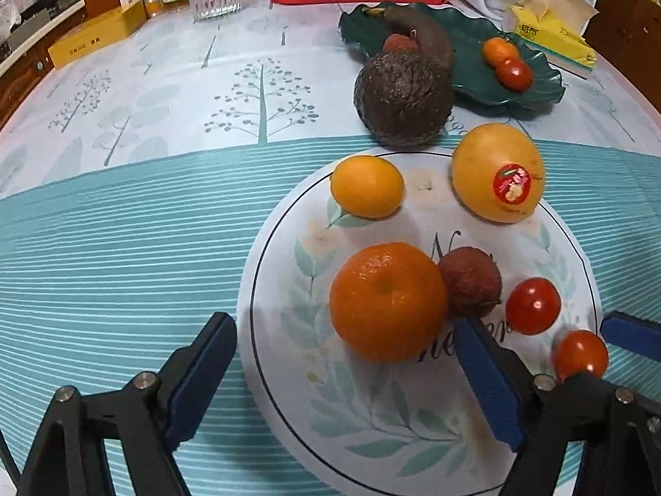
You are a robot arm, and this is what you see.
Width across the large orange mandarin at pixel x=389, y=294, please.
0.043 m
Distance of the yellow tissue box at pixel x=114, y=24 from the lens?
0.321 m
